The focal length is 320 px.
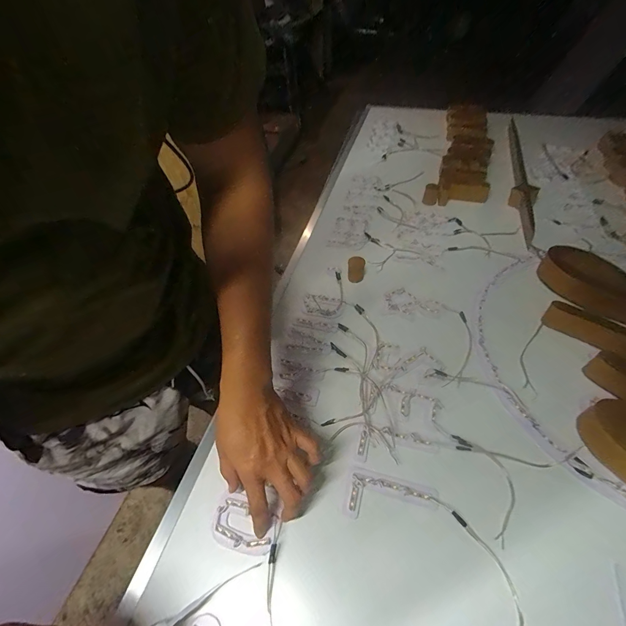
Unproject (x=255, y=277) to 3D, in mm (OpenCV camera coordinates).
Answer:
(-66, -41, 373)

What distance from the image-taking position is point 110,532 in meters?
1.048

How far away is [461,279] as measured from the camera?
624mm

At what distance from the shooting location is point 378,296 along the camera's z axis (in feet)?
2.016

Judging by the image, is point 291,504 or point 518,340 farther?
point 518,340

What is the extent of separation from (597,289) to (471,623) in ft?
1.705

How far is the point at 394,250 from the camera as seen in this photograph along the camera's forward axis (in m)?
0.692

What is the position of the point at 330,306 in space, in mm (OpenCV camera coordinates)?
(31, -12, 596)

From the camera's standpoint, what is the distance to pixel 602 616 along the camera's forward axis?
0.337 m

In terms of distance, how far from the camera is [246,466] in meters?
0.356

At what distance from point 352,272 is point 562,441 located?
0.412 meters

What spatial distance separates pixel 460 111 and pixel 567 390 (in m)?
0.918

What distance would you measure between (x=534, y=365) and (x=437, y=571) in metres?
0.325

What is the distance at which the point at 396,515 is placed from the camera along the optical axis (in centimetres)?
43.8

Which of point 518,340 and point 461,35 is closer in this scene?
point 518,340

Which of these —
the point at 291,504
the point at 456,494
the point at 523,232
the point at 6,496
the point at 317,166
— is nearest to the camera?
the point at 291,504

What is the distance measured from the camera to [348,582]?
44.2 cm

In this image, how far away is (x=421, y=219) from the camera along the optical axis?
753 mm

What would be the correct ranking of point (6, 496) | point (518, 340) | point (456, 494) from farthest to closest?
point (6, 496)
point (518, 340)
point (456, 494)

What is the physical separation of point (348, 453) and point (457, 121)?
1034 millimetres

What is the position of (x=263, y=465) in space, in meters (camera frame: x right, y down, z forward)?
(-0.055, 0.169, 0.359)

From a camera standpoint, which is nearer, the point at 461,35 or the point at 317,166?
the point at 461,35

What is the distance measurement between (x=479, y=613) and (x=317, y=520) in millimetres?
216
